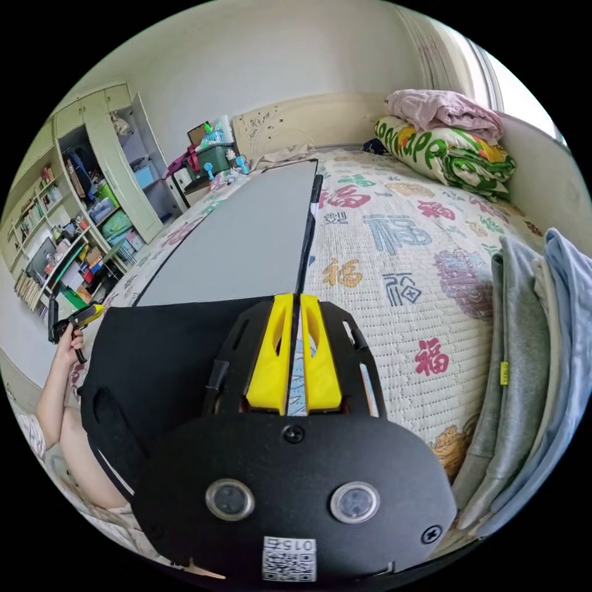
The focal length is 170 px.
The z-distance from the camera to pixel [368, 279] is 0.371 metres.
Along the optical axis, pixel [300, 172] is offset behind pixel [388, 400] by 0.850 metres.
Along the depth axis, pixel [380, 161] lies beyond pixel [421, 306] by 0.841 metres.
